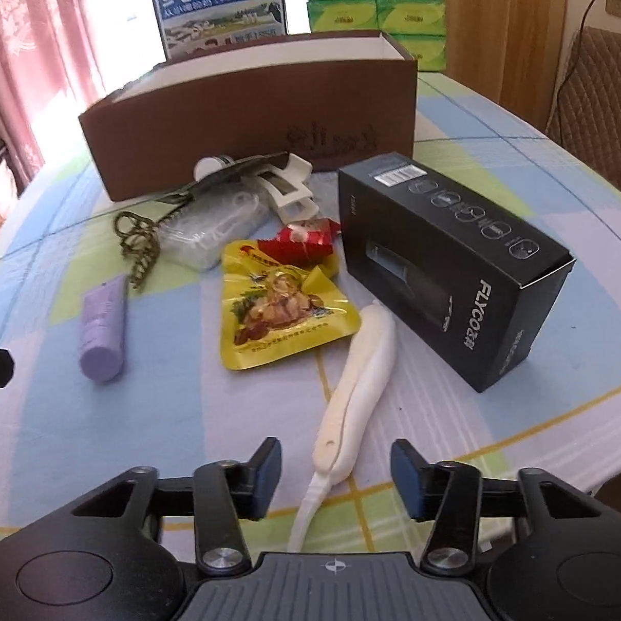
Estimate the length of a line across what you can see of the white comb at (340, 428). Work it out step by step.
Physical size ≈ 2.1 cm
Endpoints: (321, 422), (362, 436)
Size in the image = √((362 - 321)² + (436 - 422)²) = 43 px
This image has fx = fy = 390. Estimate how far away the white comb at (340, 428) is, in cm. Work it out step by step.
Distance from the camera = focal length × physical size / size in the image = 390 × 2.1 / 43 = 19.0 cm
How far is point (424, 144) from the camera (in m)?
0.40
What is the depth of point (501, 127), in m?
0.43
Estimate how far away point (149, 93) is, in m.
0.27
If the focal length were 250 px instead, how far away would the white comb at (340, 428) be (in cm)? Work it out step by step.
Distance from the camera = focal length × physical size / size in the image = 250 × 2.1 / 43 = 12.2 cm
